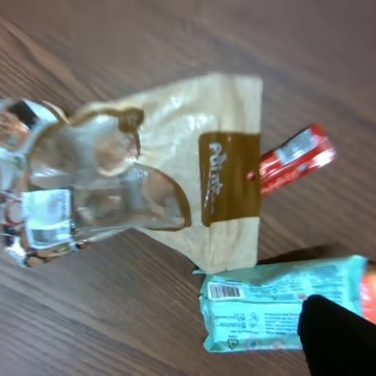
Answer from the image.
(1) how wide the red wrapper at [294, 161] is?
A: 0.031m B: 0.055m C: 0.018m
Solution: A
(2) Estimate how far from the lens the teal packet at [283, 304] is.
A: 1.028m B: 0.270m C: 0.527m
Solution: B
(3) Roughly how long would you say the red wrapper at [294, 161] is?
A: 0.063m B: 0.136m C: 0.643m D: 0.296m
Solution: A
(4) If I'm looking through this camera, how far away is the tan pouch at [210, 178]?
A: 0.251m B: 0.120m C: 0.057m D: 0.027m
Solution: A
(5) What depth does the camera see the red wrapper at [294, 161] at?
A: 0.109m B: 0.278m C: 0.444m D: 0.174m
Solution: B
